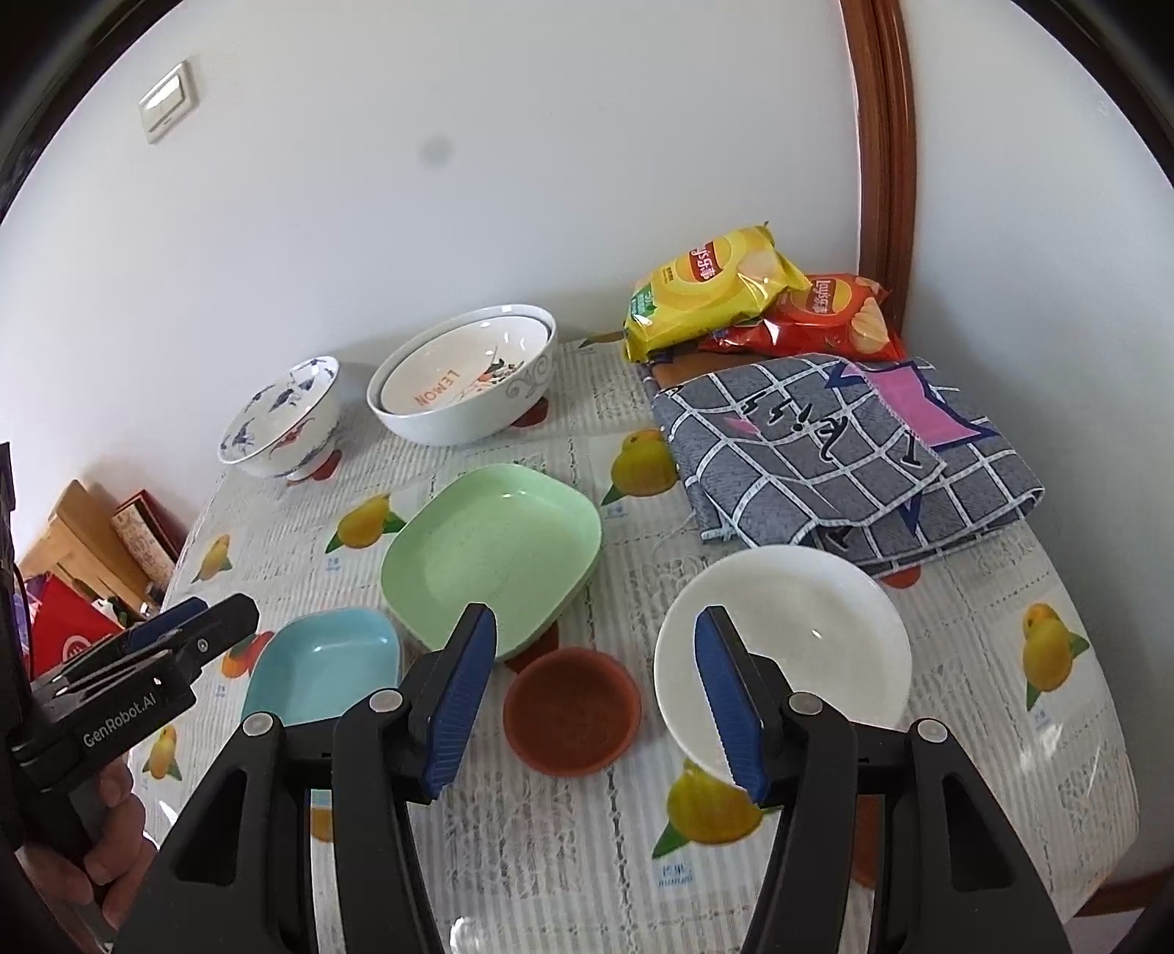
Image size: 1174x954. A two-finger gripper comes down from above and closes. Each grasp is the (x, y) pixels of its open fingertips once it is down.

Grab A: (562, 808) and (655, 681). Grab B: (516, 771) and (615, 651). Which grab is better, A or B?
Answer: B

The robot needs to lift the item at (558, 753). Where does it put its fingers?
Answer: [[522, 773], [624, 659]]

